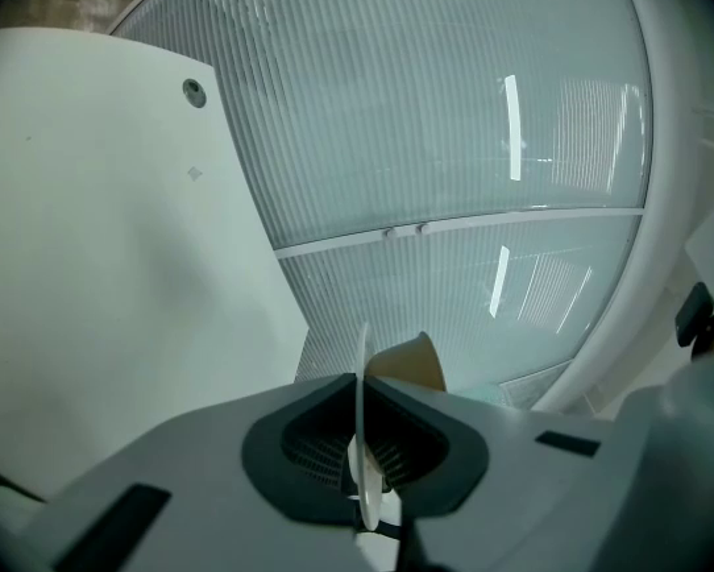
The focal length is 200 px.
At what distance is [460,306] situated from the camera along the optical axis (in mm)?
728

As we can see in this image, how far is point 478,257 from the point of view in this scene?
1.997 feet

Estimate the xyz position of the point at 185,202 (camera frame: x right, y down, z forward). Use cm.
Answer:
(-27.4, -13.3, 24.5)

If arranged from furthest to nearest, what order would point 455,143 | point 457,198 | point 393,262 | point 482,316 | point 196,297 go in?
point 482,316 > point 393,262 > point 457,198 > point 455,143 > point 196,297

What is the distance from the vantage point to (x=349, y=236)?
550 mm

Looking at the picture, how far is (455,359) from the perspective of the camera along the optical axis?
915 mm

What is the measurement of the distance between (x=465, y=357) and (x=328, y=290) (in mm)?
778

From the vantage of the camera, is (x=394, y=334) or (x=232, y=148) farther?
(x=394, y=334)

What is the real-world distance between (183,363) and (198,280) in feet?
0.42

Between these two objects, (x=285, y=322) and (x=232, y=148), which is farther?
(x=285, y=322)

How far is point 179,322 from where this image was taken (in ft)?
0.75

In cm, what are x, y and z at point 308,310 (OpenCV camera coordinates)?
(-18.4, 9.4, 74.8)

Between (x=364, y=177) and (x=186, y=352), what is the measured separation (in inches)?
21.05

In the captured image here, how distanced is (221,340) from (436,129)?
0.66 m

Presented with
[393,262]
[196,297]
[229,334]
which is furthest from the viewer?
[393,262]

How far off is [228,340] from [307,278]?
0.37m

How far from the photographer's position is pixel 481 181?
18.55 inches

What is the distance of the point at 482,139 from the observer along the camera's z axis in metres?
0.40

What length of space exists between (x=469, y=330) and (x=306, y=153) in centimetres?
90.1

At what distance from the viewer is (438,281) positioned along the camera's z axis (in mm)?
665

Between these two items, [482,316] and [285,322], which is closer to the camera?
[285,322]

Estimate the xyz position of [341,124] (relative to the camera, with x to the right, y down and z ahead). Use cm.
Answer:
(-3.8, -39.8, 40.9)

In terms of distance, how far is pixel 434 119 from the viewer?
390 millimetres
